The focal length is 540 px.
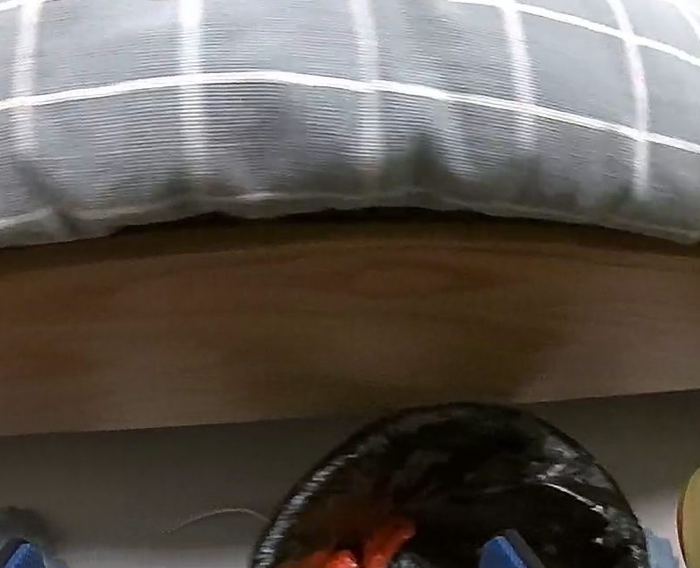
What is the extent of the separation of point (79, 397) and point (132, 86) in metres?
0.20

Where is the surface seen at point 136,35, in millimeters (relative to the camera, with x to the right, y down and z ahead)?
(-55, -73, 133)

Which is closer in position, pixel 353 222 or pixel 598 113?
pixel 598 113

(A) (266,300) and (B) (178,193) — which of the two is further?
(A) (266,300)

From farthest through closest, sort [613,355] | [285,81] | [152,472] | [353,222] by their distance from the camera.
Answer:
[152,472] → [613,355] → [353,222] → [285,81]

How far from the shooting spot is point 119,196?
0.14m

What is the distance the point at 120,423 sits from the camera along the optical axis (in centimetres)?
30.1

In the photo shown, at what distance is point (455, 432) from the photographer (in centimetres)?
34.6

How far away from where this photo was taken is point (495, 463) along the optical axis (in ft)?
1.16

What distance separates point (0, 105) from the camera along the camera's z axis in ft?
0.41

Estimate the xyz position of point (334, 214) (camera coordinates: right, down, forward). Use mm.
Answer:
(-5, -26, 201)

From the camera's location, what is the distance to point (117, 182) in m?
0.14

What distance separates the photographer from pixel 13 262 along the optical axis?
179 mm

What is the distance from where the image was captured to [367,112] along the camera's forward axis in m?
0.15

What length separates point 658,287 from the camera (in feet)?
0.83

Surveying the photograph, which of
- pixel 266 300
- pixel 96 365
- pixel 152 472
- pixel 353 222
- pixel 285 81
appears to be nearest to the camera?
pixel 285 81

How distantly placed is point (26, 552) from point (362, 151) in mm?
130

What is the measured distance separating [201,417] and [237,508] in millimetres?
266

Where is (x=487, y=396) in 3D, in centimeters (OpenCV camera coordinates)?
(9.1, 7.0, 34.0)

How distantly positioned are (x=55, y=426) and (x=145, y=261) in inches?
6.95

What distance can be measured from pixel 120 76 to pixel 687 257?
0.830 ft

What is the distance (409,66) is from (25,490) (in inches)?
23.21

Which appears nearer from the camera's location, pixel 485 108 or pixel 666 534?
pixel 485 108
